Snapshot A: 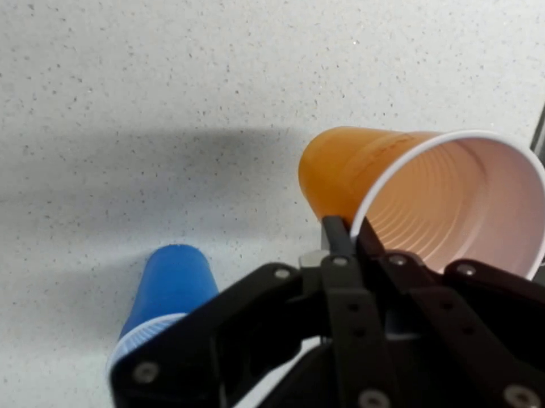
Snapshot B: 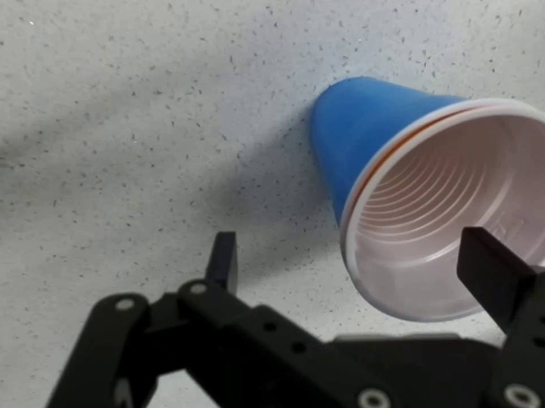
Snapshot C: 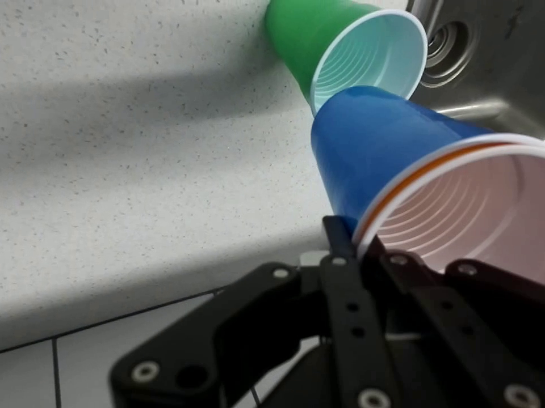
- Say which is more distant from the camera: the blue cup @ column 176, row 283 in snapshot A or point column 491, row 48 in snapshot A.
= point column 491, row 48 in snapshot A
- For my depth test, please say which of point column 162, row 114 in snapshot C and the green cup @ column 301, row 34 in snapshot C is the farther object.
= point column 162, row 114 in snapshot C
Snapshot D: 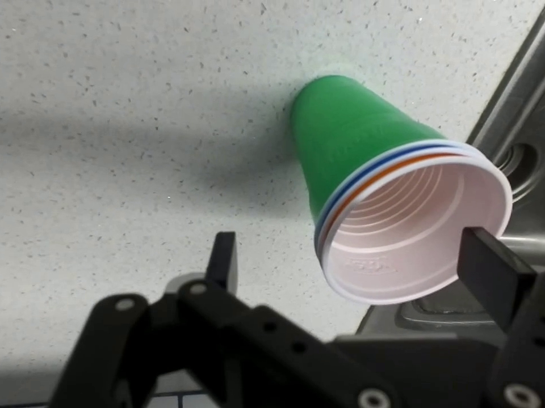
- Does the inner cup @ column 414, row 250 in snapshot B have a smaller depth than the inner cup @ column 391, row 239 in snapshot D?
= yes
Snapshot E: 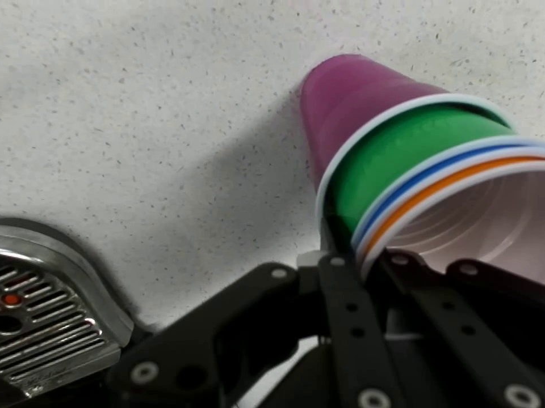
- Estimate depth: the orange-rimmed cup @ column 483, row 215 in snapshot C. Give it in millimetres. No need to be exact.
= 203
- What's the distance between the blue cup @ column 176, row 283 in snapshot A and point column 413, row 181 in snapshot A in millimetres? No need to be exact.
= 161
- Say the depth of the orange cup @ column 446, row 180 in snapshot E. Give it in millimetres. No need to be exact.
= 130
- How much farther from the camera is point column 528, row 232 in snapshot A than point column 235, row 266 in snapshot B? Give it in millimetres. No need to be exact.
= 42
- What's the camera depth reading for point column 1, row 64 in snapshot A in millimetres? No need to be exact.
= 279
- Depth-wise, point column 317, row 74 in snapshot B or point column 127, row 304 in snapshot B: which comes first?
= point column 127, row 304 in snapshot B
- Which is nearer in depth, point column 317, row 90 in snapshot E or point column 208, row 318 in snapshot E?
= point column 208, row 318 in snapshot E
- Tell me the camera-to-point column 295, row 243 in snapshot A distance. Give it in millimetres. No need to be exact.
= 393
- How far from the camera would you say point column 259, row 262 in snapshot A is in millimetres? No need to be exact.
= 396
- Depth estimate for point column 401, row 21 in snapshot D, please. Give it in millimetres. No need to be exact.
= 261
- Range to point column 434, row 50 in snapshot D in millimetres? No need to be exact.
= 277
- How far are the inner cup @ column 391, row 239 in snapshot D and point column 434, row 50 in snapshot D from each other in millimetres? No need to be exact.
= 133
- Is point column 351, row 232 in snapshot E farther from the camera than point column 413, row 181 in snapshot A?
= no
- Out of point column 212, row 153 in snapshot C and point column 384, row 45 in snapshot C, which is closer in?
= point column 384, row 45 in snapshot C
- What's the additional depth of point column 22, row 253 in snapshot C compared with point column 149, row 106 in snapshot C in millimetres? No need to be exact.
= 62
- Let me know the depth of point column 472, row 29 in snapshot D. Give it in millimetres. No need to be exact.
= 273
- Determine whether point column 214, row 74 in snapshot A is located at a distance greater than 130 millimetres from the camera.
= yes
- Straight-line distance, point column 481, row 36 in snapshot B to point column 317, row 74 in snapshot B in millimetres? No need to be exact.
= 100
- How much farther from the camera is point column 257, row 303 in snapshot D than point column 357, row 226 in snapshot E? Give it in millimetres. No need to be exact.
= 271
